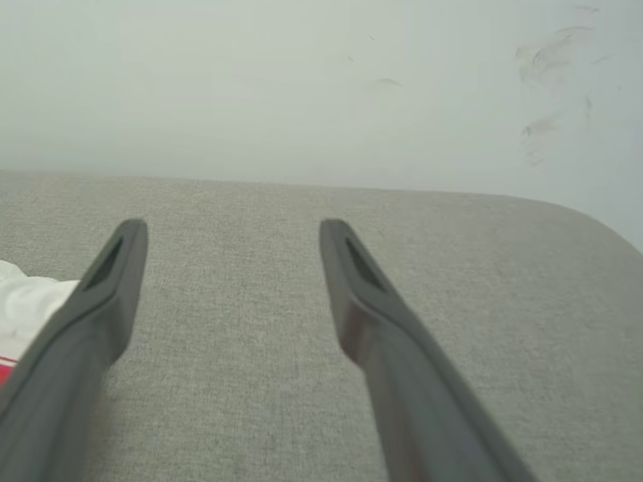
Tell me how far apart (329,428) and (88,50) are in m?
0.51

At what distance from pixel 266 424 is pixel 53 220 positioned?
0.805ft

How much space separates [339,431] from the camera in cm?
22.9

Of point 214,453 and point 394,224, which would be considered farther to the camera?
point 394,224

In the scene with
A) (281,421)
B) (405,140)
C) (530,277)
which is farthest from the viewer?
(405,140)

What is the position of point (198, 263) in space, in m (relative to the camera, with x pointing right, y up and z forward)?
(-0.089, -0.017, 0.309)

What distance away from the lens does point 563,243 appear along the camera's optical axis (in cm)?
41.8

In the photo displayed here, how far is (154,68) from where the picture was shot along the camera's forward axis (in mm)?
504

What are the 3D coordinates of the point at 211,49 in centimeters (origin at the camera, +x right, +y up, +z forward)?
(-13.2, 23.5, 50.1)

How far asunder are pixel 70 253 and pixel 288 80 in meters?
0.35

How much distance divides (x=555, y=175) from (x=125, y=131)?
58.6 cm

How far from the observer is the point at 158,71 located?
0.51 metres

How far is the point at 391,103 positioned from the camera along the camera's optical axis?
0.57 metres

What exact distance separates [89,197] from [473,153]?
486 millimetres

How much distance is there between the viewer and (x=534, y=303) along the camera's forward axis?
13.31 inches

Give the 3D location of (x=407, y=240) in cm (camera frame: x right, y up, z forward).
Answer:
(6.9, 0.2, 38.0)

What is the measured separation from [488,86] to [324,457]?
500 mm

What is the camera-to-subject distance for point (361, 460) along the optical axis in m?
0.22

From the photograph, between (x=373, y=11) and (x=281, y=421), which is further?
(x=373, y=11)

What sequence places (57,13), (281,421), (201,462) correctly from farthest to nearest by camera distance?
1. (57,13)
2. (281,421)
3. (201,462)

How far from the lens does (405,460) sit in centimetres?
7.0

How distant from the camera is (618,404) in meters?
0.28

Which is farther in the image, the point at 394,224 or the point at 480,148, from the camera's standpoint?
the point at 480,148
